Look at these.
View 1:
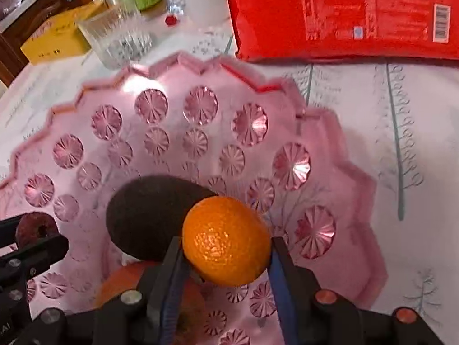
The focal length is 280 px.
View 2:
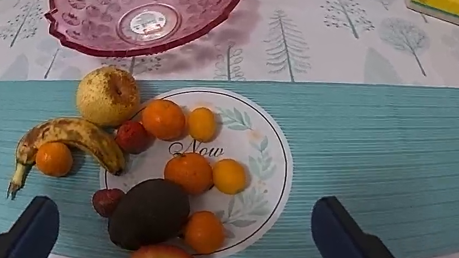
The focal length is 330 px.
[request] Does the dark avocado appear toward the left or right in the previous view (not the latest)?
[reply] left
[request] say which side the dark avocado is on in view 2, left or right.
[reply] left
